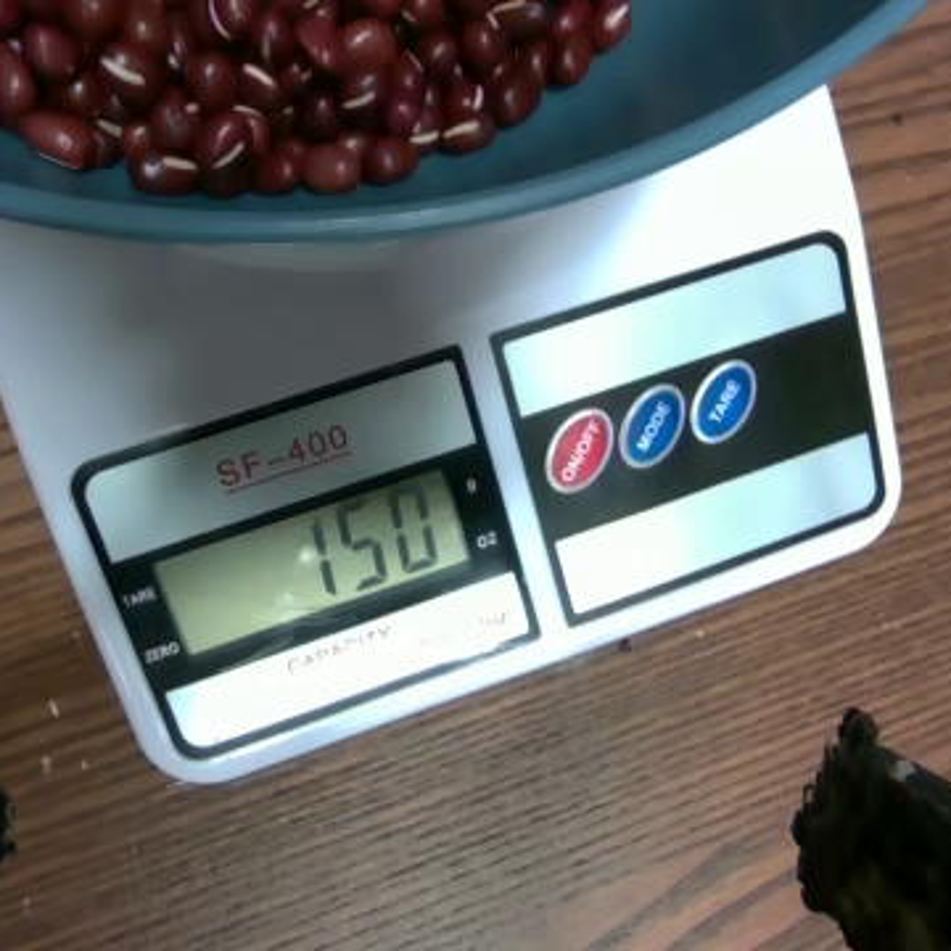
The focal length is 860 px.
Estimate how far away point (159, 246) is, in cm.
13.6
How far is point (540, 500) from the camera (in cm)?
15.4
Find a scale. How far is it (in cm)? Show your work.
Pixel: (416, 458)
Edges: (41, 500), (884, 370)
Size in the image = √((884 - 41)² + (500 - 370)²) = 853 px
True size ≈ 15.2 cm
Distance from the camera = focal length · true size / size in the image = 860 · 15.2 / 853 = 15.3 cm
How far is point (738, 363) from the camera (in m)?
0.156
